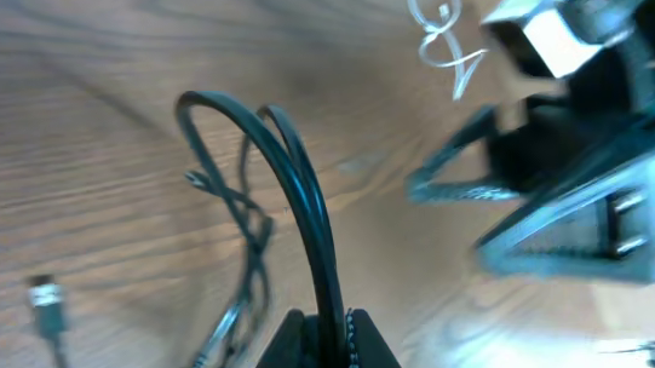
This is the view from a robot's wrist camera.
What's the distance from my viewpoint to the surface at (222, 363)?
Answer:
It's 12.3in away.
In this picture, how far from the camera is the surface at (383, 292)?
Answer:
About 17.4in from the camera.
If I'm looking through this camera, how far away is the surface at (403, 262)?
Answer:
The depth is 18.7in.
Where along the depth axis is the surface at (149, 207), counting from the camera?
Answer:
Estimated at 12.4in.
Could you check which is nearer to the camera, the surface at (309, 350) or the surface at (564, 287)?
Answer:
The surface at (309, 350) sits closer.
The surface at (21, 116) — depth?
Answer:
Approximately 11.0in.
Find the real distance, not the image one, between the surface at (309, 350) and the surface at (564, 287).
Answer:
Looks like 31.5in.
